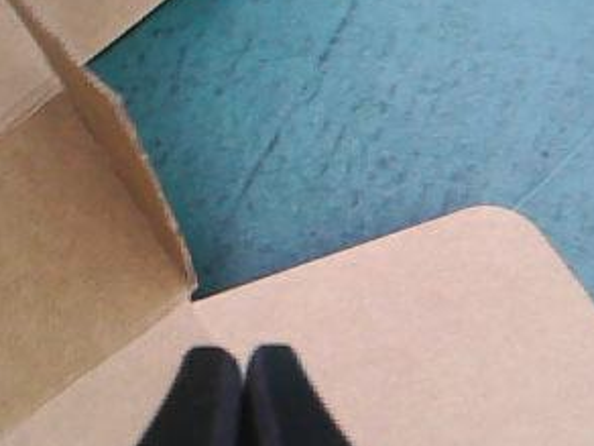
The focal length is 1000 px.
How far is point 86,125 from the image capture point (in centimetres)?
33.5

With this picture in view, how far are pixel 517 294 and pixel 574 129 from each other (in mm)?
58

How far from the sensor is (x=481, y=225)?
32.4 centimetres

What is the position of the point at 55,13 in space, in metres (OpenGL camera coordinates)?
(-0.084, 0.073, -0.342)

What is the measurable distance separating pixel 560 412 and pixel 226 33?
0.164 m

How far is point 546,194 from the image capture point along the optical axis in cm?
33.3

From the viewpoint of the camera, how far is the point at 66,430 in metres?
0.332

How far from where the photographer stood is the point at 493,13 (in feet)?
1.104

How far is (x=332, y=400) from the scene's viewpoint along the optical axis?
0.324 metres

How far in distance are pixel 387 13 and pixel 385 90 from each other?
2.7 centimetres

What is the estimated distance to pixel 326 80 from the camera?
339 millimetres

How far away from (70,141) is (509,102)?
0.485 ft

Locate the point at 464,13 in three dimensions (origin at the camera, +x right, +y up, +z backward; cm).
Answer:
(5.6, 7.0, -33.7)

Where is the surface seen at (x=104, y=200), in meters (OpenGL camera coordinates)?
(-0.065, 0.007, -0.334)

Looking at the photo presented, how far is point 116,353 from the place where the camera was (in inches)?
13.09

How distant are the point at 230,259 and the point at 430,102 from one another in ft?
0.277

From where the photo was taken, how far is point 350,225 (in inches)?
13.18
